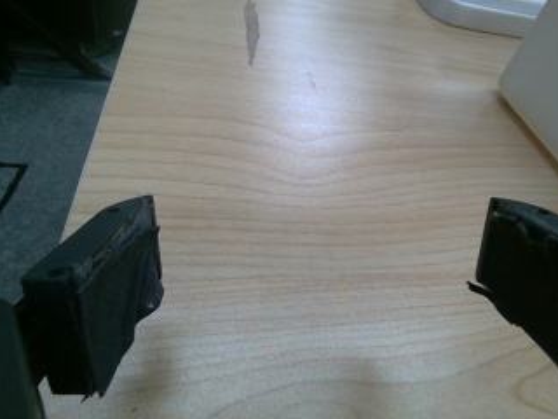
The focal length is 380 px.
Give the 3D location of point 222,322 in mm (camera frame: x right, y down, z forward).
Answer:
(-21, 42, 142)

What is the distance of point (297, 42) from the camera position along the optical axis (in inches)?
11.59

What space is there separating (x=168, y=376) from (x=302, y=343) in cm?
4.9

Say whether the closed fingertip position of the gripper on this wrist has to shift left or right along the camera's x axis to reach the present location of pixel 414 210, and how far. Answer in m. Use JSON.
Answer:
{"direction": "right", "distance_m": 0.061}

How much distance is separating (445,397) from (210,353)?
0.287 feet

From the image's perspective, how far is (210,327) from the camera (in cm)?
14.0

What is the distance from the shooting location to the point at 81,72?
135.6 cm

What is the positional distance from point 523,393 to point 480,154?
14.9cm

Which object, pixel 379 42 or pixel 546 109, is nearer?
pixel 546 109

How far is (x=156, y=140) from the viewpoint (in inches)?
7.77

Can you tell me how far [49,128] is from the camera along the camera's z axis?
46.65 inches

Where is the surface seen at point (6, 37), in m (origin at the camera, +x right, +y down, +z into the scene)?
(-0.913, -0.575, 1.261)

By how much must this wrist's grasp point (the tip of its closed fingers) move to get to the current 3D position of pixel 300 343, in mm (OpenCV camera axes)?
(-2, 42, 28)

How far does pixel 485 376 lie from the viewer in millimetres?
146

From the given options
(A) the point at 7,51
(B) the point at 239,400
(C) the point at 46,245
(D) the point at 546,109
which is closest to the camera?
(B) the point at 239,400

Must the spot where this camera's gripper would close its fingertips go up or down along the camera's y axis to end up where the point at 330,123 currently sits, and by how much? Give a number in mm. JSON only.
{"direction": "up", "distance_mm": 61}

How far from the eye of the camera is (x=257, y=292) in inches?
5.98

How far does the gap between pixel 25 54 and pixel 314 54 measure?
147.7 centimetres

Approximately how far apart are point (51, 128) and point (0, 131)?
0.14m

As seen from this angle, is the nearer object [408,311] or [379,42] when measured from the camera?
[408,311]

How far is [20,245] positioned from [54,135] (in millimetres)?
410

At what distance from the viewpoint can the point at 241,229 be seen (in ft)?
0.56

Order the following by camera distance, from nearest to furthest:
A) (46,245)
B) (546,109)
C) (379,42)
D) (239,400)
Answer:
1. (239,400)
2. (546,109)
3. (379,42)
4. (46,245)

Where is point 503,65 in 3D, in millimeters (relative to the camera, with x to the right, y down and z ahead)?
(202, -129, 337)

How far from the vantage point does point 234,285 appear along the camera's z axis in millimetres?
152

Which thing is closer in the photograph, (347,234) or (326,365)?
(326,365)

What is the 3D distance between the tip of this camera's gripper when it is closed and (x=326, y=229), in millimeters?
67
